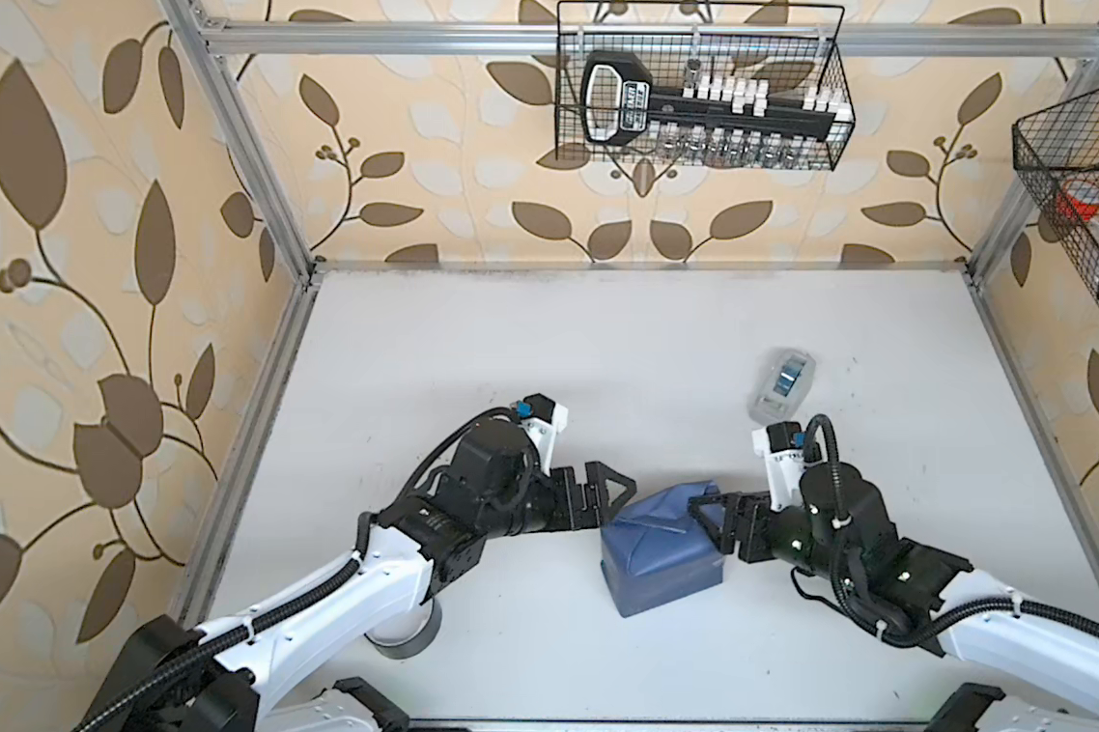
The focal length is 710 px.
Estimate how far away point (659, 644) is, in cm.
85.9
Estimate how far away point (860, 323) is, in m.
1.190
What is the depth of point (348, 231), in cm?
120.8
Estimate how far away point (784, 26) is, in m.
0.929
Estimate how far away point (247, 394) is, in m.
1.123
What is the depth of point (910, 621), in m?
0.604
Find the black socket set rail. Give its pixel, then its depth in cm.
(708, 114), 85.5 cm
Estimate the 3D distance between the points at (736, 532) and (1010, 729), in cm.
28.2
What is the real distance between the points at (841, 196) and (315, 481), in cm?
90.7
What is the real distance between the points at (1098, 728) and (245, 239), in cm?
118.2
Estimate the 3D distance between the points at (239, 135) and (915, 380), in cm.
107.0
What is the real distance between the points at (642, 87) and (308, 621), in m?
0.650
